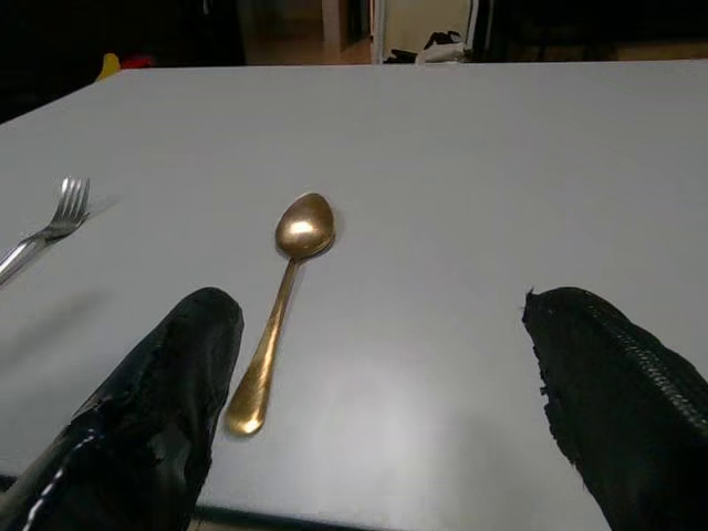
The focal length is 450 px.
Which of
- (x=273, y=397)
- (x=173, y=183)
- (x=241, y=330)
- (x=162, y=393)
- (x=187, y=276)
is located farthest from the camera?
(x=173, y=183)

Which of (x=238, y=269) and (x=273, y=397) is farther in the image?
(x=238, y=269)

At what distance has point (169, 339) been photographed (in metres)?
0.075

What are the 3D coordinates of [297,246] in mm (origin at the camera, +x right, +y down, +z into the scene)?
(-36, -10, 271)

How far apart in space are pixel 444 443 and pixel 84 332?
18.4cm

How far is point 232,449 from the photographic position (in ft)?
0.566

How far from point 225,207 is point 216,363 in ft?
0.832

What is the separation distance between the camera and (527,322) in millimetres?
107

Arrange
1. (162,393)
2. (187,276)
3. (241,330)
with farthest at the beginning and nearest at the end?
(187,276), (241,330), (162,393)

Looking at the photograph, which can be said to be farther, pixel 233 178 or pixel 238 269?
pixel 233 178

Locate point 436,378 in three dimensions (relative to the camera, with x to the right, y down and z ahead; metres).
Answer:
(0.034, 0.050, 0.193)

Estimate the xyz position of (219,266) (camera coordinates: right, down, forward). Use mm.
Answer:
(-81, 2, 267)

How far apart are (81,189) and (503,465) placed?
339 mm

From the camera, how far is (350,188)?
0.338m

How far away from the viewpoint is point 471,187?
0.331 metres

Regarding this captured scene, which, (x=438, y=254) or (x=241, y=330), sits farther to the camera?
(x=438, y=254)

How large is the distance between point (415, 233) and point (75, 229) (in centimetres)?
23.4

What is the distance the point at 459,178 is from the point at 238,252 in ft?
0.574

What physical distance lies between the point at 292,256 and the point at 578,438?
0.681ft

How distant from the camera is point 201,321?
0.085 metres

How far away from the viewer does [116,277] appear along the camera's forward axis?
0.865 ft

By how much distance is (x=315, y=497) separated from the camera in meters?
0.156

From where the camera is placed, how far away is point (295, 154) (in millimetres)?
397
